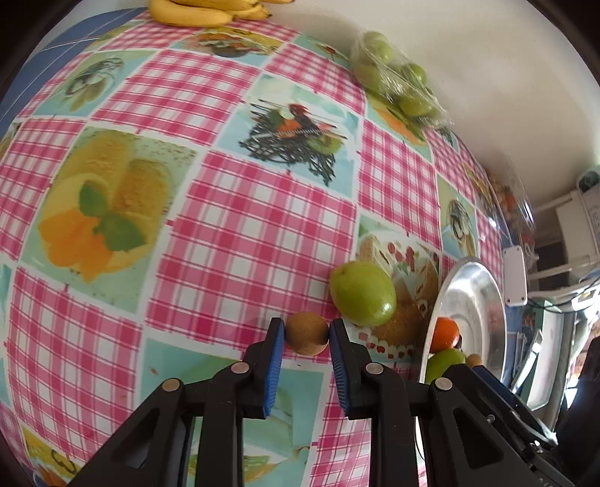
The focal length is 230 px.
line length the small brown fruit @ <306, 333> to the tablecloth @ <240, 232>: 2.9 inches
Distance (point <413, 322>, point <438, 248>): 3.7 inches
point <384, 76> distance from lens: 8.4 inches
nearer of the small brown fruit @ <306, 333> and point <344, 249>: The small brown fruit @ <306, 333>
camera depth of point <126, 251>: 4.3 inches
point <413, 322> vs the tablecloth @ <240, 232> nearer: The tablecloth @ <240, 232>
